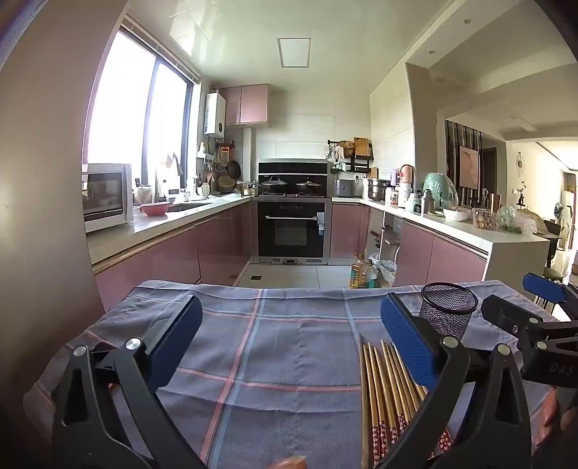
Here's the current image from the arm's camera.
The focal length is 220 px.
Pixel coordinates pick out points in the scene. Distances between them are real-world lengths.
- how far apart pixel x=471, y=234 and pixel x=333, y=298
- ~0.69 m.
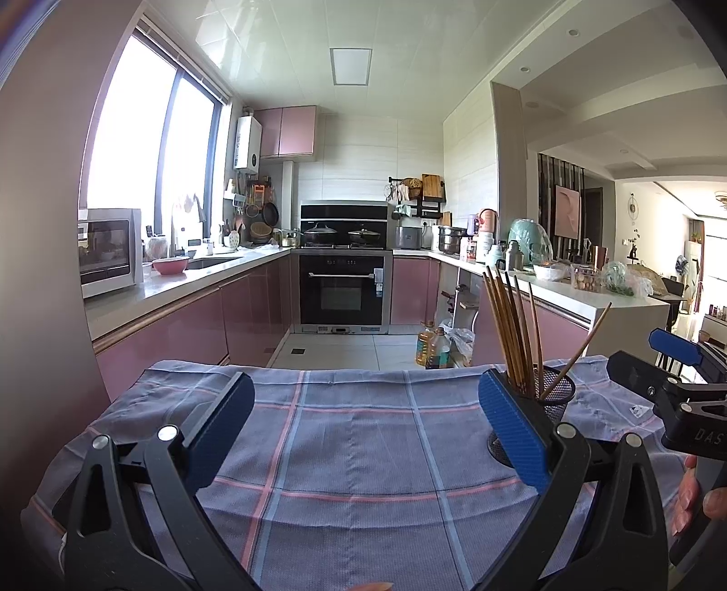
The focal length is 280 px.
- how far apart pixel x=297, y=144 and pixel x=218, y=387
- ~2.70 m.
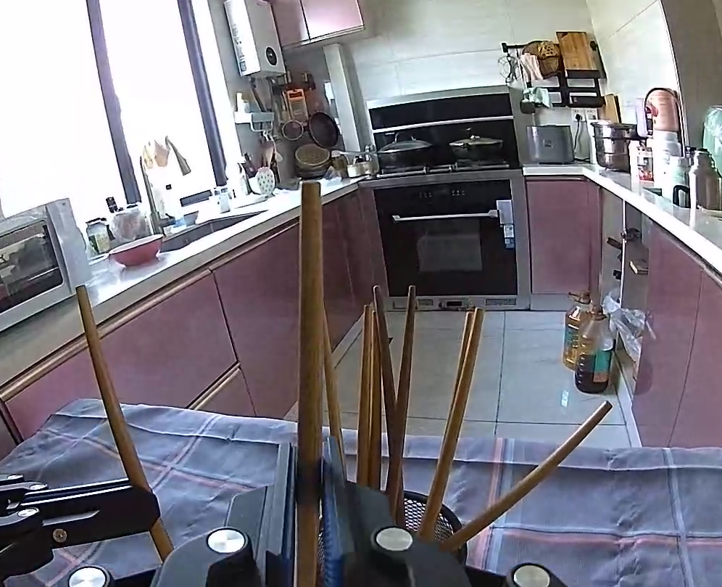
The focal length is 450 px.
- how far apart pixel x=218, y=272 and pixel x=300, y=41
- ~1.98 m.
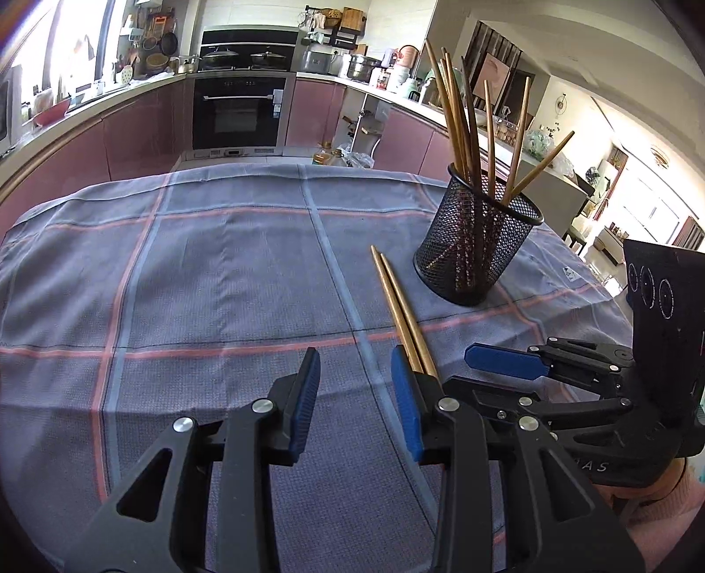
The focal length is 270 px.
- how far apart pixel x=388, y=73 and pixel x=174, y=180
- ~1.82 m.
